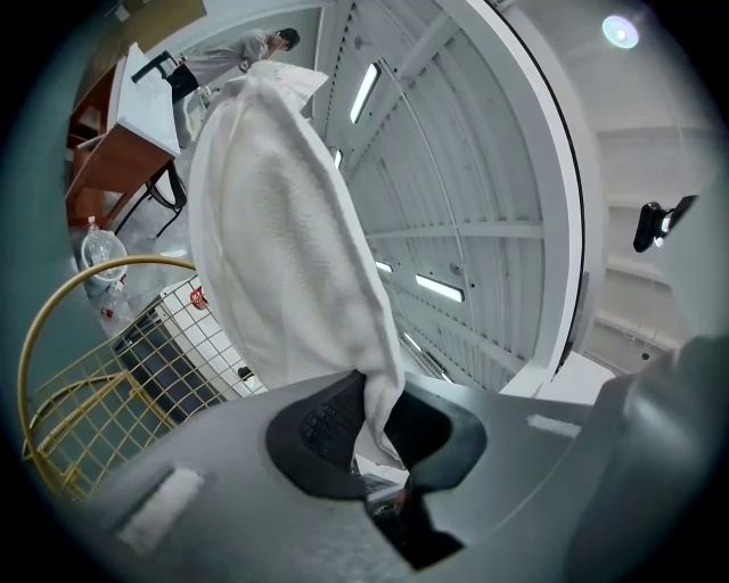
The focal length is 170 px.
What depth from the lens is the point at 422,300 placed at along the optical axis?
429.7 centimetres

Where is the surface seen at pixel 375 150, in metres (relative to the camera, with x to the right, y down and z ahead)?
(0.166, -2.622, 2.755)

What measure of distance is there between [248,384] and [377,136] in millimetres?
3652

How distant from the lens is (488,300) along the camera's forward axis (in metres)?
2.130

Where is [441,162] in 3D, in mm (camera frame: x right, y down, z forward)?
(906, -1530, 1708)

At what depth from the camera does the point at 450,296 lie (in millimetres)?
2372

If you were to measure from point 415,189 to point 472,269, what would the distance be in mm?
1509

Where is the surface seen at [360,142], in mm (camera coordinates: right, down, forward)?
(-125, -3003, 2914)

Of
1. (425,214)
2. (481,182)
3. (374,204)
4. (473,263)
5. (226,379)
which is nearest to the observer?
(226,379)

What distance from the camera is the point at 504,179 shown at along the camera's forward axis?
1.167 m

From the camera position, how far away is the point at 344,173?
14.663 feet

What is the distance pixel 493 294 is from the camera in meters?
1.987

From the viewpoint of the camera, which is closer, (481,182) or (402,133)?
(481,182)

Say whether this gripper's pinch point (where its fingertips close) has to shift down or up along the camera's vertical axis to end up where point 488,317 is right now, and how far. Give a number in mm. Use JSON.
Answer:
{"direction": "down", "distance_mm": 389}

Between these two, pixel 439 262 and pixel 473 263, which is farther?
pixel 439 262

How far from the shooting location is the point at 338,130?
335.0 centimetres

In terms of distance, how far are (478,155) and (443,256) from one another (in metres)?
1.644

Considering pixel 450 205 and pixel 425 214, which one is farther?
pixel 425 214

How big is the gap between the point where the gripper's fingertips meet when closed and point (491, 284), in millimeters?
2455

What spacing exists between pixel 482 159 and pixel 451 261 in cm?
155.7

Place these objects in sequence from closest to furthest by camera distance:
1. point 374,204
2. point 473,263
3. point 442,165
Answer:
1. point 442,165
2. point 473,263
3. point 374,204

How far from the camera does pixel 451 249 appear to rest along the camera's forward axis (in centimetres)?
242.1

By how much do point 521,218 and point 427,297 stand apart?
113.80 inches

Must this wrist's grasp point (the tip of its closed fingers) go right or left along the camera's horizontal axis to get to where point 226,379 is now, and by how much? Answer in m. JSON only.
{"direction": "left", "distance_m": 0.429}

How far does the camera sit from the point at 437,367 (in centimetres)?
470.8

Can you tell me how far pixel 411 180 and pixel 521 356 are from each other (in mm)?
3122

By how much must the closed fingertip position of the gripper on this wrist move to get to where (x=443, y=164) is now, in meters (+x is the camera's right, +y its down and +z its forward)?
(0.918, -1.542, 1.587)
